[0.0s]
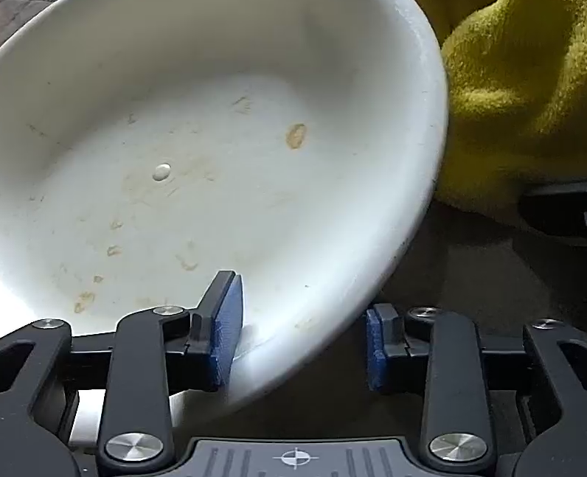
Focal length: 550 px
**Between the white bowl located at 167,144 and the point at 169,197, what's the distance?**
28 millimeters

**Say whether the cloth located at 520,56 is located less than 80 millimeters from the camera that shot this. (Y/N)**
N

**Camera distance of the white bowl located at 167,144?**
230 millimeters

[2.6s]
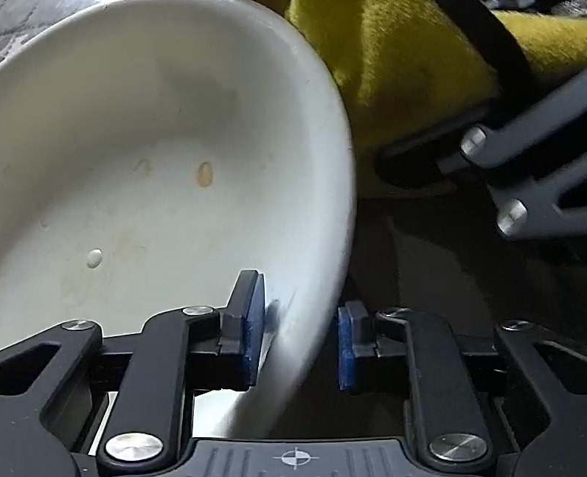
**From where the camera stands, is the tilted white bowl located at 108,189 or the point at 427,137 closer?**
The point at 427,137

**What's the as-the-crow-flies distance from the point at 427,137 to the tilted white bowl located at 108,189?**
138 millimeters

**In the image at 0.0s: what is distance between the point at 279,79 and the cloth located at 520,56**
109 millimeters

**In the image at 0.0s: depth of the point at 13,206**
229 millimeters

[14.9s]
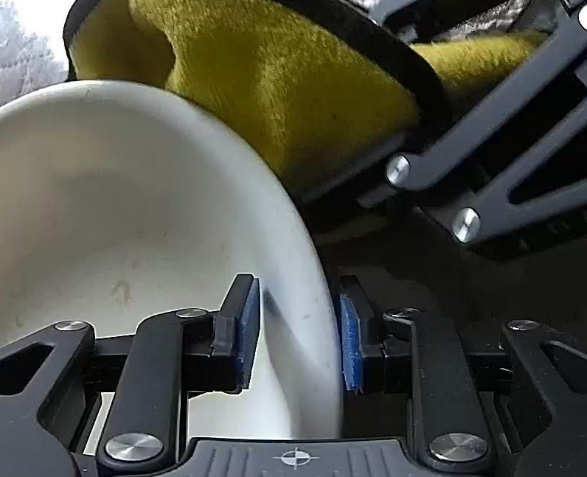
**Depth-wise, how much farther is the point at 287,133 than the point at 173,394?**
81 millimeters

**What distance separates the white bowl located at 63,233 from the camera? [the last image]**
225 millimeters

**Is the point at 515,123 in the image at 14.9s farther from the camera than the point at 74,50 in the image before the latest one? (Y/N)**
N

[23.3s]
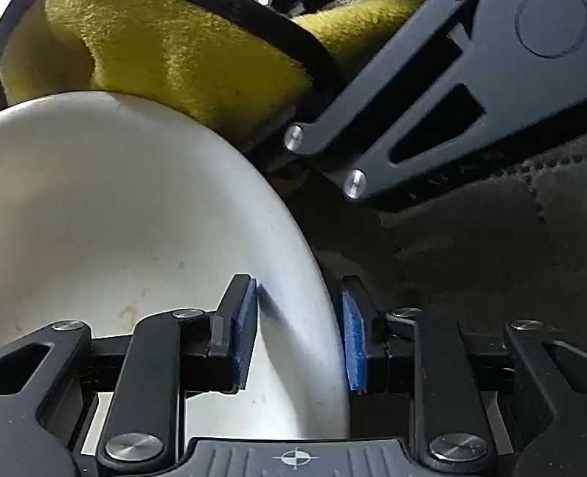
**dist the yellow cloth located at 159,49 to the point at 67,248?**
89 millimeters

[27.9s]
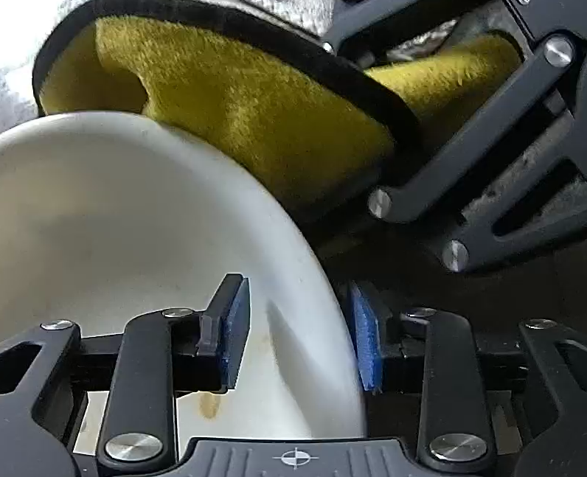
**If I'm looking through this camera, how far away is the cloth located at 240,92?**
158 millimeters

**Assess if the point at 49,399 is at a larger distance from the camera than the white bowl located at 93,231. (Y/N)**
N

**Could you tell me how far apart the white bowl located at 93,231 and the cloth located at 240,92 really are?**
87 millimeters

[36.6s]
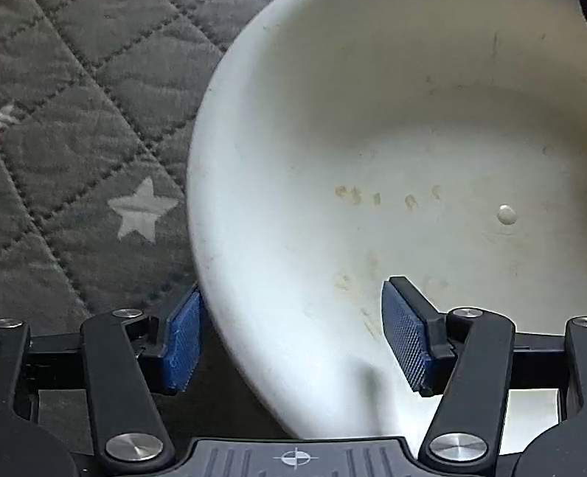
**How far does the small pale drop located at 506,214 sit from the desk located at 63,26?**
220 millimeters

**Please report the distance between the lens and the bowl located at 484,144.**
213 millimeters

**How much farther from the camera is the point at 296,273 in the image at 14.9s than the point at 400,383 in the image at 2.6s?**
51 millimeters

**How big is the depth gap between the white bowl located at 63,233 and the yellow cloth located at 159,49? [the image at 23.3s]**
37 millimeters

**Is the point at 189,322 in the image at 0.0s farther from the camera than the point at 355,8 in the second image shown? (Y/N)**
N

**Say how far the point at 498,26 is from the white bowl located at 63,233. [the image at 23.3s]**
174 millimeters

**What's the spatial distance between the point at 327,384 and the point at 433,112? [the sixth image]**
125 millimeters

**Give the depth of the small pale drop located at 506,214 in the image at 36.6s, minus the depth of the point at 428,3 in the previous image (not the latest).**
51 millimeters

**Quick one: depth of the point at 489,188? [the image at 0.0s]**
167 millimeters

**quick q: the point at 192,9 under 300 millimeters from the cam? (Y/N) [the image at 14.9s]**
Y

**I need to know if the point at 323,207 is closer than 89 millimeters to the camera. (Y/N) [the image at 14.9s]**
N

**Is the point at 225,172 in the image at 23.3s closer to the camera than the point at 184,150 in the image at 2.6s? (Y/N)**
Y

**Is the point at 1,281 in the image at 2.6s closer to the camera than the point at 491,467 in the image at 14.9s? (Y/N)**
N

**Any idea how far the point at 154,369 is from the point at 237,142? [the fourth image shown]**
104 millimeters

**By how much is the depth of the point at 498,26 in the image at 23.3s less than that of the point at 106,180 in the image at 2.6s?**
111 millimeters

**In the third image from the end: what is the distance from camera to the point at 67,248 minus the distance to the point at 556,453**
145 millimeters

